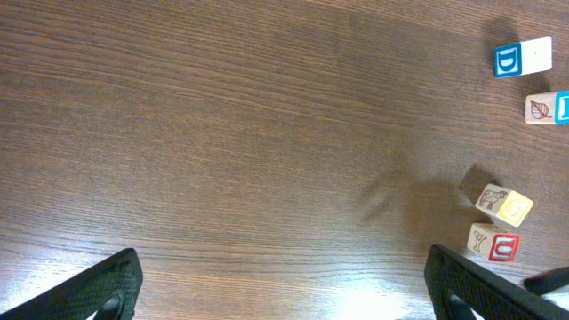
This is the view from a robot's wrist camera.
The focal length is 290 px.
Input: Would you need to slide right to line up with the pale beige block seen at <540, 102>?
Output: yep
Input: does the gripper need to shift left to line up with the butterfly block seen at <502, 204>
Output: nope
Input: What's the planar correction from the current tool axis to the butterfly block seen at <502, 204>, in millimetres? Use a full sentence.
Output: The in-plane displacement from the gripper axis to the butterfly block seen at <502, 204> amounts to 220 millimeters right and 94 millimeters down.
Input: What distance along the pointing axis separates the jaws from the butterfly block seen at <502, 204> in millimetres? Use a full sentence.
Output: Moving straight along its axis, the tool tip reaches the level of the butterfly block seen at <502, 204> after 170 millimeters.
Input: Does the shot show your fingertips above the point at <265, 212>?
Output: Nope.
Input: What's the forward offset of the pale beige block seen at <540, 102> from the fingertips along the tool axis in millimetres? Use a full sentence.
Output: In the gripper's forward direction, the gap from the tips to the pale beige block seen at <540, 102> measures 217 millimeters.
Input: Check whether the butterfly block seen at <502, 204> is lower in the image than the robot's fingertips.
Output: Nope.
